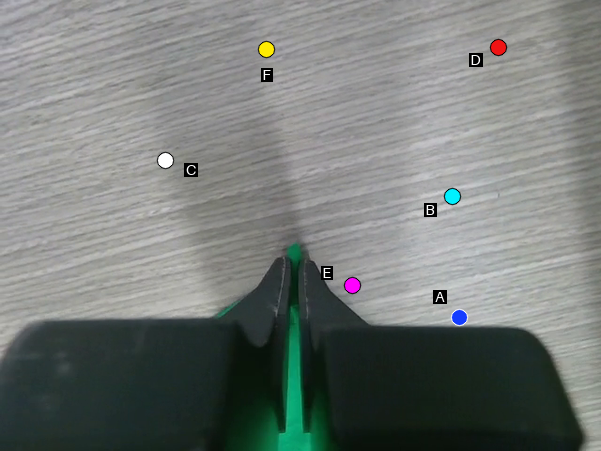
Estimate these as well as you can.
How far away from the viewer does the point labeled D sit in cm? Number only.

13.3

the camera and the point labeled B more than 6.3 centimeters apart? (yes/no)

Yes

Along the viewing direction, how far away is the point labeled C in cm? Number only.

14.4

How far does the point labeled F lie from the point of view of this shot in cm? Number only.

13.5

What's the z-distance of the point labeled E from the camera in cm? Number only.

15.2

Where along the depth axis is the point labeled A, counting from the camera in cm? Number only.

15.4

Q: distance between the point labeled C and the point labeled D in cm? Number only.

13.2

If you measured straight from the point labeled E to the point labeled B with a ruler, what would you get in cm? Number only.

5.3

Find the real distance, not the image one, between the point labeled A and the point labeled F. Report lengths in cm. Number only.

13.1

